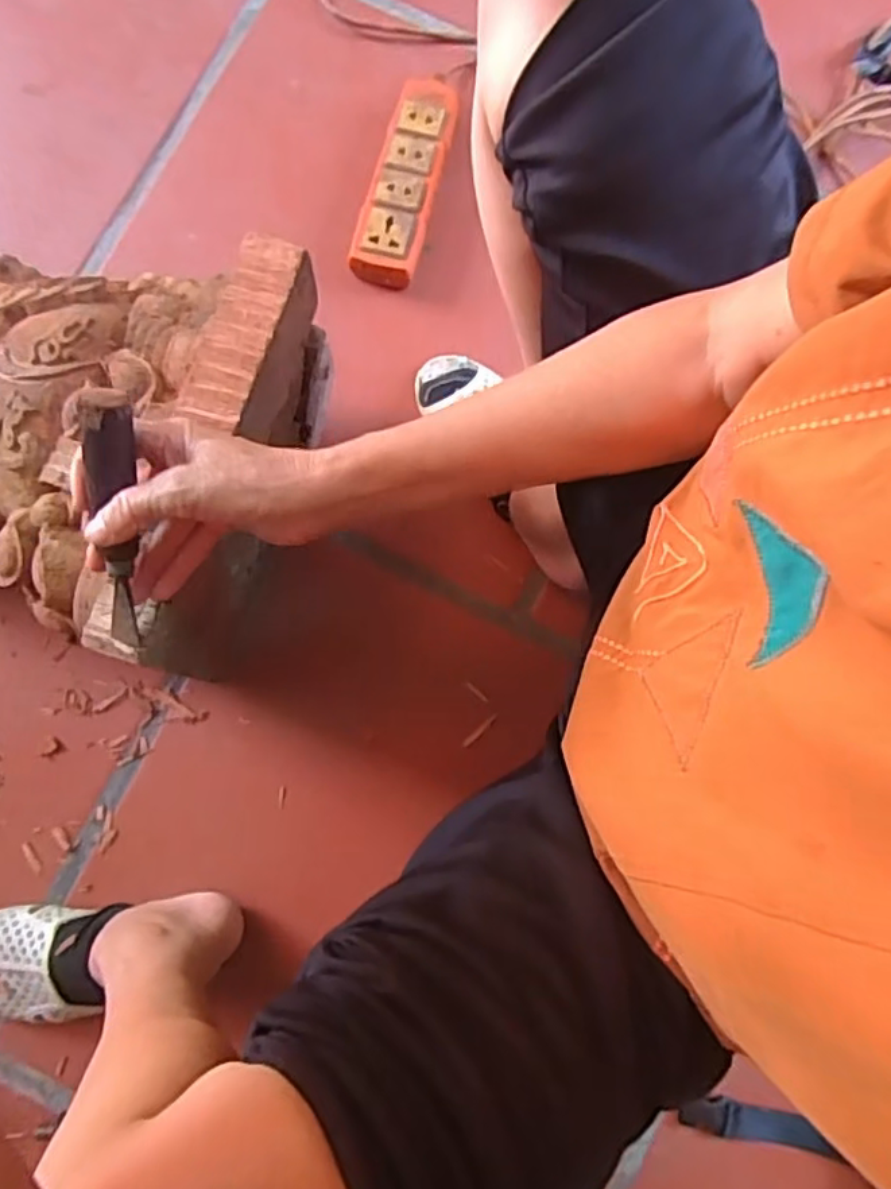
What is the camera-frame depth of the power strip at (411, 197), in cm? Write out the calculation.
Opposite edges: (436, 79), (374, 285)
Physical size across the line of sight ≈ 20.6 cm
Size in the image = √((436 - 374)² + (285 - 79)²) = 215 px
Focal length ≈ 760 px
Distance = focal length · physical size / size in the image = 760 · 20.6 / 215 = 72.8 cm
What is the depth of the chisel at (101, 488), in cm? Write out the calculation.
Opposite edges: (106, 403), (117, 641)
Physical size across the line of sight ≈ 13.2 cm
Size in the image = √((117 - 106)² + (641 - 403)²) = 238 px
Distance = focal length · physical size / size in the image = 760 · 13.2 / 238 = 42.2 cm
